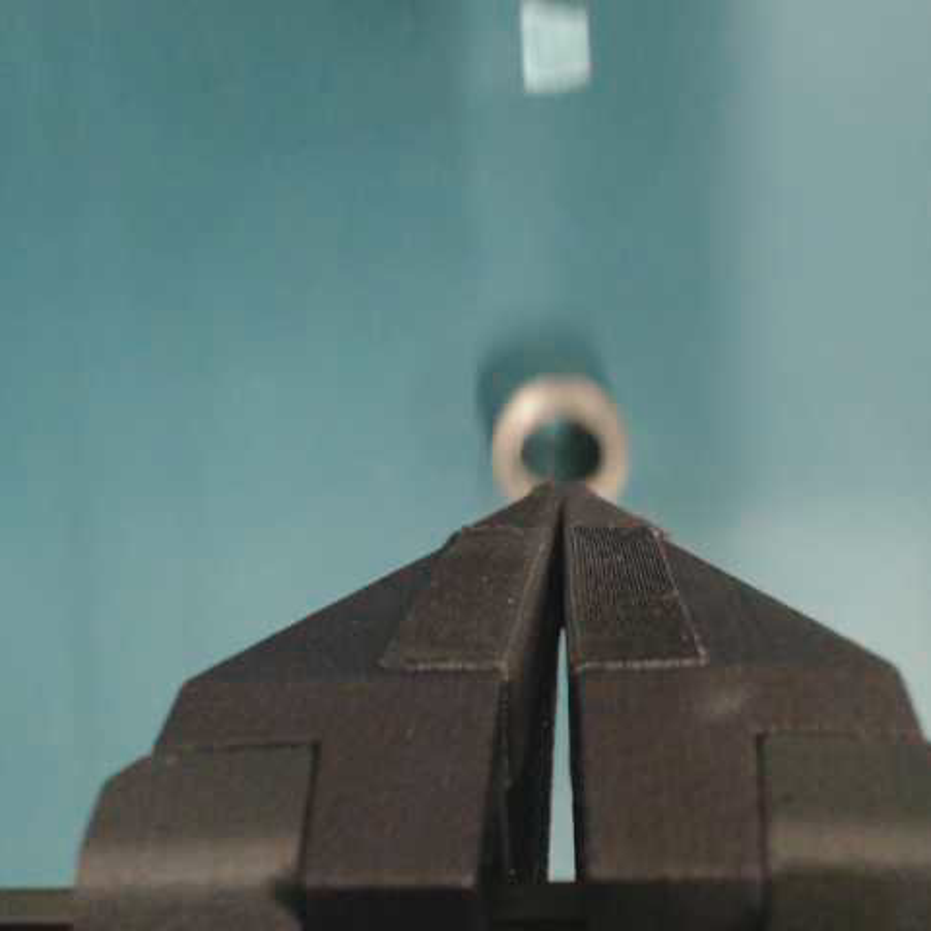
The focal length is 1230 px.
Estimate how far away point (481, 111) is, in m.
0.211
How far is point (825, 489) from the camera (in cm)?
22.3
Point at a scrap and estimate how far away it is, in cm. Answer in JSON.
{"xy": [555, 41], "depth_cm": 21.0}
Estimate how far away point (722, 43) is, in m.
0.211
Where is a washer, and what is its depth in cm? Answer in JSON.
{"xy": [559, 394], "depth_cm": 21.0}
